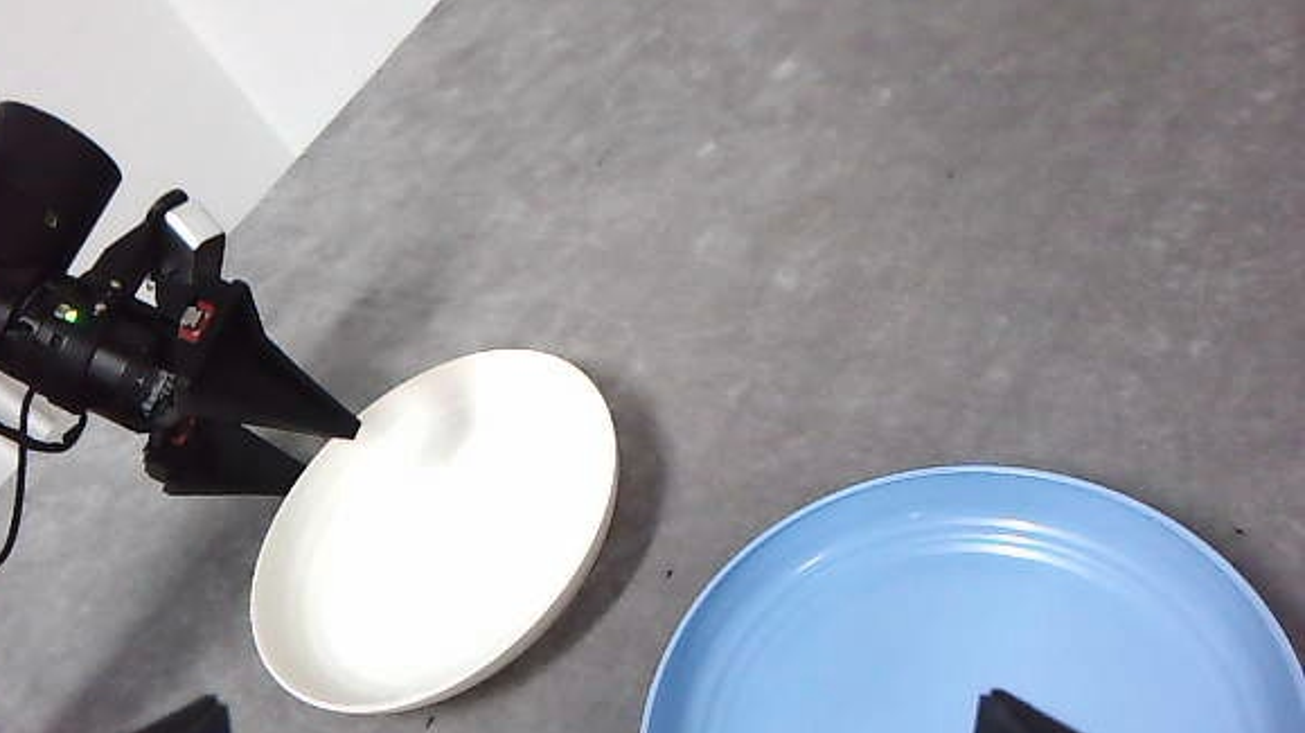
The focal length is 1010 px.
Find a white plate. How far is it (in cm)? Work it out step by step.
Position in the image: (431, 540)
Endpoints: (276, 678), (598, 393)
Apparent span = √((598 − 276)² + (678 − 393)²) = 430 px
Real span ≈ 19.2 cm
Distance from the camera = focal length × real span ÷ apparent span = 1010 × 19.2 ÷ 430 = 45.1 cm
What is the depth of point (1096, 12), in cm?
50.7
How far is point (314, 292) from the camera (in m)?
0.700
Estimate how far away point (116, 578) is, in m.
0.603
